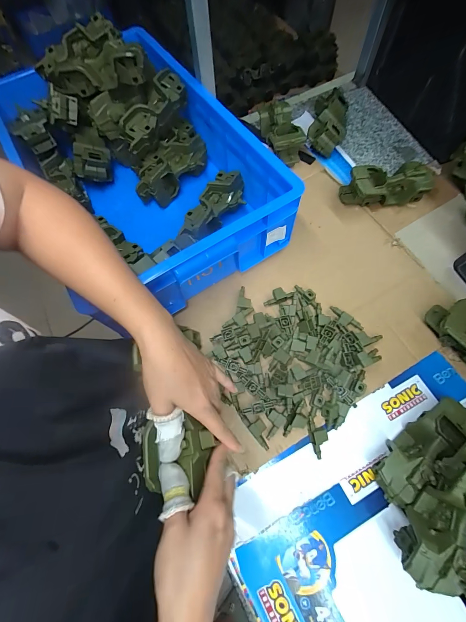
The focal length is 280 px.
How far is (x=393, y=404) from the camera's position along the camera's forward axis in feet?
1.561

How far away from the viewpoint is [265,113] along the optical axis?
0.672m

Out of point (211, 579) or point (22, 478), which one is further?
point (211, 579)

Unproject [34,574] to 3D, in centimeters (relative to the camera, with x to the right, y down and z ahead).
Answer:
(-10.0, 13.2, 13.8)

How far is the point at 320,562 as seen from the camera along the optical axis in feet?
1.316

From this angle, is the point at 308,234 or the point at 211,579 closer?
the point at 211,579

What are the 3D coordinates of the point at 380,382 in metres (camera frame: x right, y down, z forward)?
(0.260, 0.126, 0.488)

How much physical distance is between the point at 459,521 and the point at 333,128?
28.51 inches

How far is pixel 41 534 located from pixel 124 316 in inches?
6.13

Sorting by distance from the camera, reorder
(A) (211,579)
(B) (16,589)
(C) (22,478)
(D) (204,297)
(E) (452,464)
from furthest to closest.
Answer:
(D) (204,297)
(E) (452,464)
(A) (211,579)
(C) (22,478)
(B) (16,589)

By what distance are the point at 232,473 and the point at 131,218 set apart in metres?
0.707

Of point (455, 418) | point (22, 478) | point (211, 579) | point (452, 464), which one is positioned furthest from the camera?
point (455, 418)

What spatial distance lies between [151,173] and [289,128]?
13.12 inches

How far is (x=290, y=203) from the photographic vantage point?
453 millimetres

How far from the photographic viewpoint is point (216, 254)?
0.438 metres

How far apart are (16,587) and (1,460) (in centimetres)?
5.8

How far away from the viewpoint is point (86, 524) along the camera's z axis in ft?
0.587

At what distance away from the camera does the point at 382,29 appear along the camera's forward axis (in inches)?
25.62

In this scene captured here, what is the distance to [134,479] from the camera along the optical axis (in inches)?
9.78

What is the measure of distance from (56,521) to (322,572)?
41.9cm

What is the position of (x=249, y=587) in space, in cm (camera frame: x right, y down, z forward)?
(2.3, 39.2, 39.2)

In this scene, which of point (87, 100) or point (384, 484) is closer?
point (384, 484)

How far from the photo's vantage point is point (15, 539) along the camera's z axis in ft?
0.449
